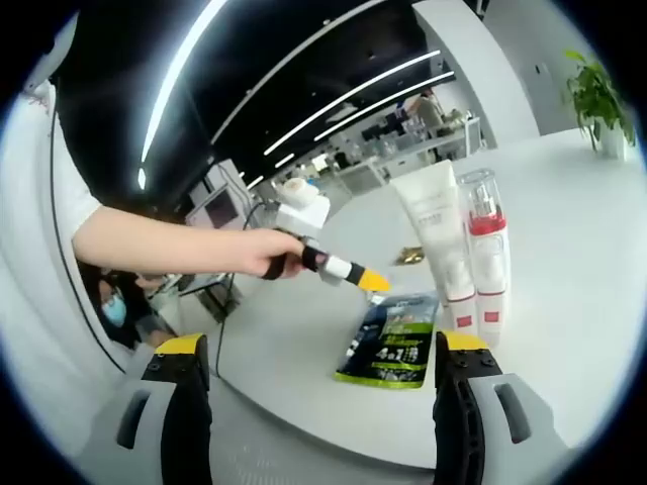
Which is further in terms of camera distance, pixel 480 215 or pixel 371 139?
pixel 371 139

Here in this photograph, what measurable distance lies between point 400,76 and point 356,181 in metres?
3.662

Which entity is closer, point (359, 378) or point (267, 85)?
point (359, 378)

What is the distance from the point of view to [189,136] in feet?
1.801

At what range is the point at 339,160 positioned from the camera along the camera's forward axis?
486.4 centimetres

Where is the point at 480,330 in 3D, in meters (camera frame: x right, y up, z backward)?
(0.156, -0.086, -0.152)

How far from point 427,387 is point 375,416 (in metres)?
0.061

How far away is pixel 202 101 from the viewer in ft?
7.524

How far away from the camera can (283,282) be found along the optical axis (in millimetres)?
656

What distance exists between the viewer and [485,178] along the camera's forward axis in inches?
5.24

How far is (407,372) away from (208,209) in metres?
0.874

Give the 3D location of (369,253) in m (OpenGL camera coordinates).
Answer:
(0.123, -0.025, -0.527)

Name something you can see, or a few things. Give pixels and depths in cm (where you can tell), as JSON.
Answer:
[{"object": "red collar", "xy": [487, 223], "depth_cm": 14.4}, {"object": "pack", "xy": [392, 341], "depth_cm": 24.5}, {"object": "round white table", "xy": [576, 253]}, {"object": "white tube", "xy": [437, 246], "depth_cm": 18.3}]

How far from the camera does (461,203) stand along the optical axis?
160 millimetres

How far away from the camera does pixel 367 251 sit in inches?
21.50

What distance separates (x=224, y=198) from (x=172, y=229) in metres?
0.584

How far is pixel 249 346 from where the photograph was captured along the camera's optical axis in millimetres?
408
